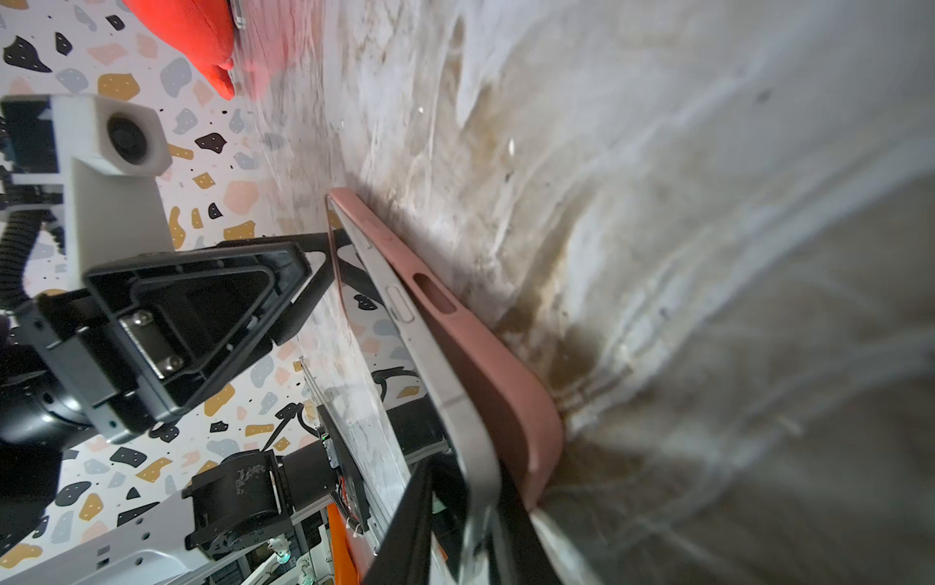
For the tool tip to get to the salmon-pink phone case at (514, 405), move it 13 millimeters right, 33 millimeters up and 7 millimeters back.
